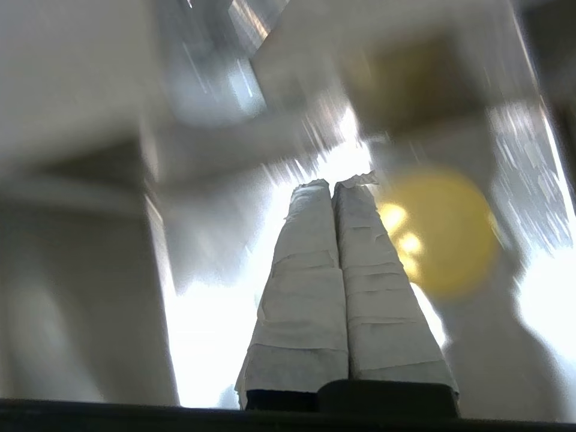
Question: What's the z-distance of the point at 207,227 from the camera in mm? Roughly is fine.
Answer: Roughly 475 mm

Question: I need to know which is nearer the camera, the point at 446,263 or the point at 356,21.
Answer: The point at 356,21

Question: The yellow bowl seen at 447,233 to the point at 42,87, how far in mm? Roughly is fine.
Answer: Roughly 363 mm

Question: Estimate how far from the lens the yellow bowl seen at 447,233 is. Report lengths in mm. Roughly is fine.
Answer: Roughly 372 mm

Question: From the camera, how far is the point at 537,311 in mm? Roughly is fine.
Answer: Roughly 372 mm

